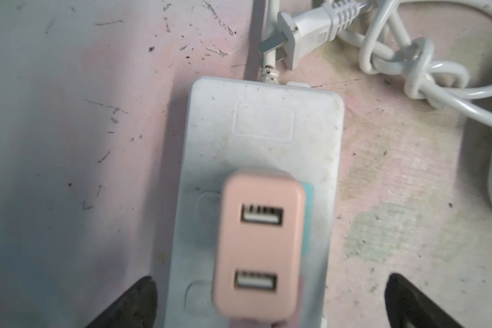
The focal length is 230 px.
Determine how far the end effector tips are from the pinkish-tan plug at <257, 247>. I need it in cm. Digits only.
3.4
